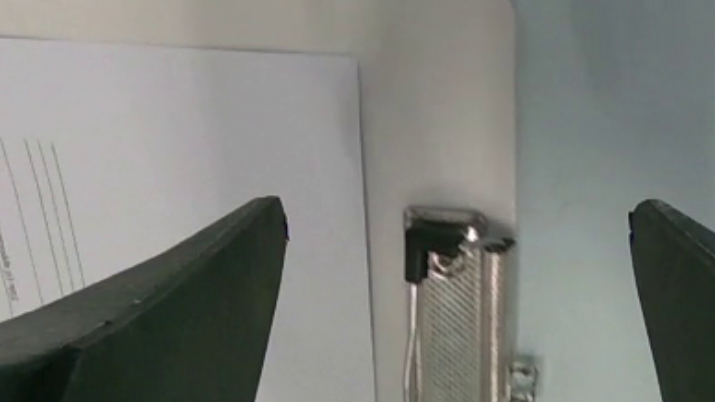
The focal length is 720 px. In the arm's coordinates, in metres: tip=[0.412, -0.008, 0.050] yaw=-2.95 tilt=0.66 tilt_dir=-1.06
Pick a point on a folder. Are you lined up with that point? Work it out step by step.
Folder: pixel (435, 89)
Going straight down, the gripper lands at: (490, 165)
Gap right in the picture: about -0.014 m
Gap up in the picture: about 0.019 m
Picture right, in the arm's axes = (cos(yaw), sin(yaw)) = (cos(-2.95), sin(-2.95)) = (-0.982, -0.190)
Picture up, in the arm's axes = (-sin(yaw), cos(yaw)) = (0.190, -0.982)
Move = gap right * picture right + gap up * picture up = -0.014 * (-0.982, -0.190) + 0.019 * (0.190, -0.982) = (0.017, -0.016) m
Goal = tip + move = (0.412, -0.008) + (0.017, -0.016) = (0.429, -0.024) m
Length of the move = sqrt(0.017^2 + (-0.016)^2) = 0.023 m
Lined up (within 0.02 m)? 0.023 >= 0.02, so no
